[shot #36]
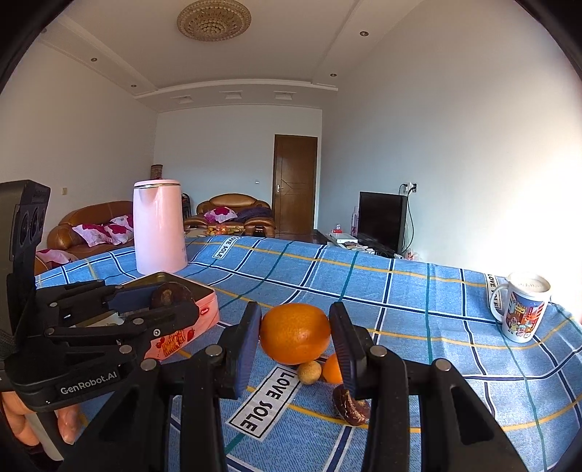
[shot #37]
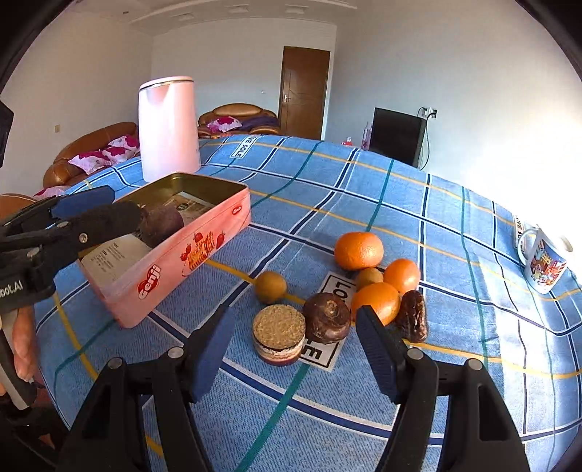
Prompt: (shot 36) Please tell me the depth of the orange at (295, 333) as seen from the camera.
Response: About 0.11 m.

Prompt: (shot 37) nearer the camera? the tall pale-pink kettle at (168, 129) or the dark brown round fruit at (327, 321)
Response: The dark brown round fruit.

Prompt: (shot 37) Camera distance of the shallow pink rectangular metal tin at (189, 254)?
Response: About 0.19 m.

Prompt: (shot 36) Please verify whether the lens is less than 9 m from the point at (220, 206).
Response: Yes.

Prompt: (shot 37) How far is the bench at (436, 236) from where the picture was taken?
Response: About 0.28 m.

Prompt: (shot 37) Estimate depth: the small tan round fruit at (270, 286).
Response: About 0.17 m.

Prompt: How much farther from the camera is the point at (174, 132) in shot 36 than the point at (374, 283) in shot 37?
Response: 3.52 m.

